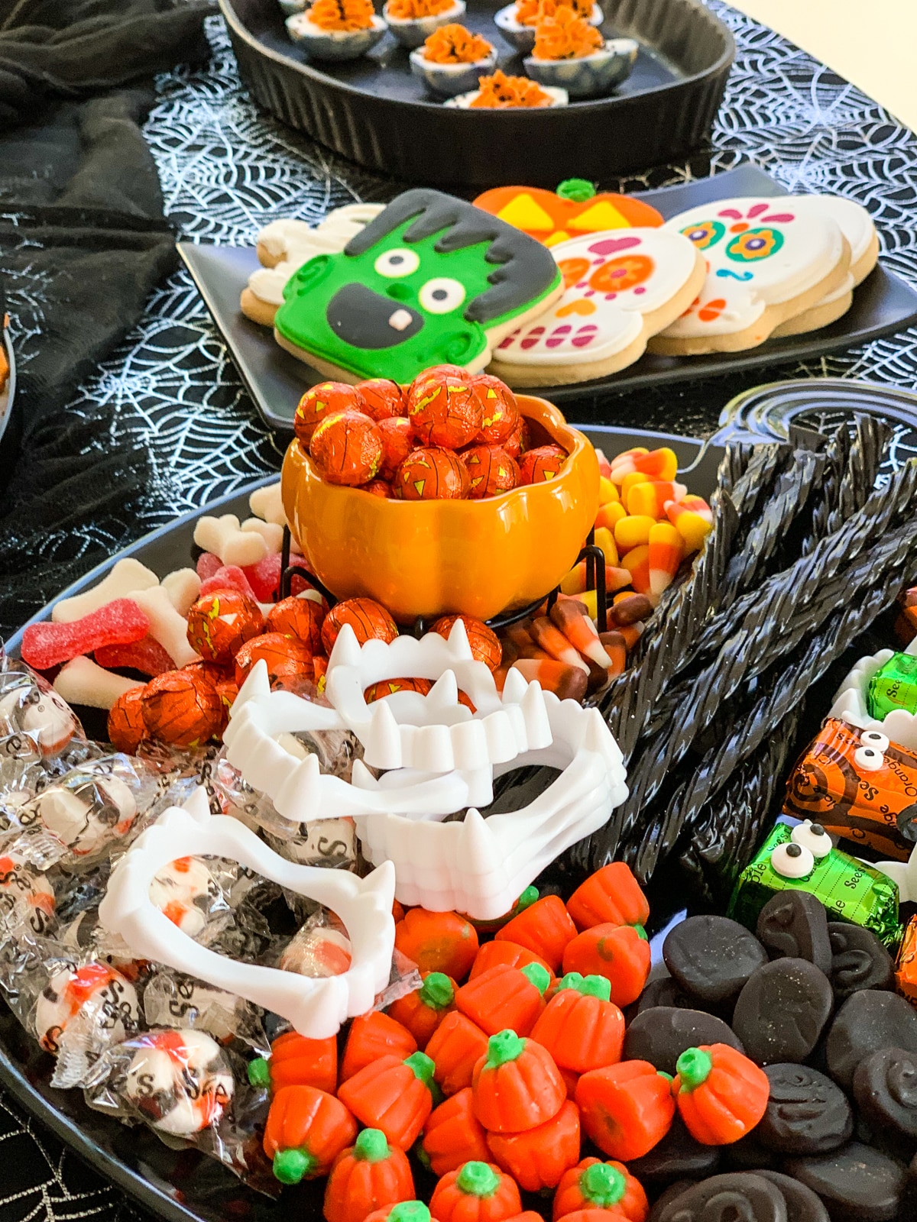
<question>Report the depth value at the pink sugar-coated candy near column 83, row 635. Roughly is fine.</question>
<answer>The depth is 536 millimeters.</answer>
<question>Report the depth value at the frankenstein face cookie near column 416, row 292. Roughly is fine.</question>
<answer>The depth is 663 millimeters.</answer>
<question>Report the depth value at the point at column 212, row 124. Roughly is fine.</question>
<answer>The depth is 920 millimeters.</answer>
